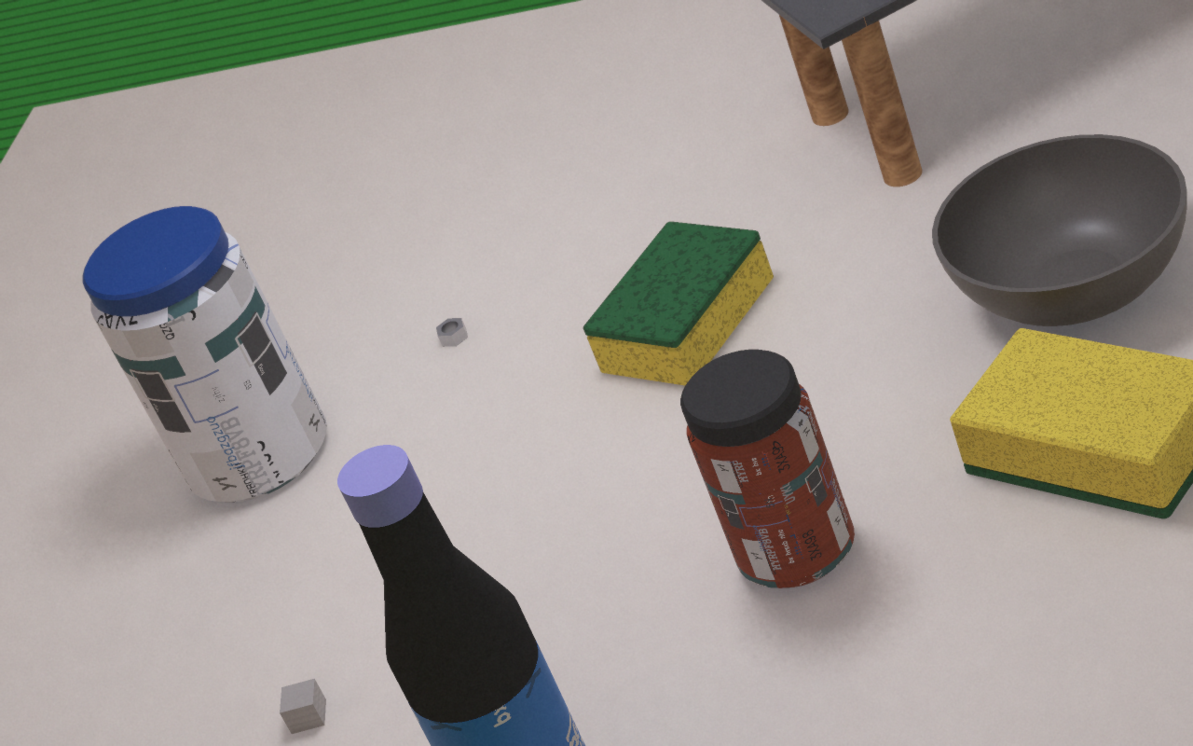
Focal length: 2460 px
**Find the depth of the bottle at 450,621. Use m. Round it. Reply in plain English.**
Its depth is about 1.0 m.

**Find the depth of the nut at 451,332. Use m. Round it. Reply in plain English.**
Its depth is about 1.4 m.

**Find the depth of the jar at 204,353. Use m. Round it. Reply in plain English.**
Its depth is about 1.3 m.

**Find the depth of the surface at 1027,164. Use m. Round it. Reply in plain English.**
Its depth is about 1.3 m.

**Find the depth of the bowl at 1062,227. Use m. Round it. Reply in plain English.**
Its depth is about 1.3 m.

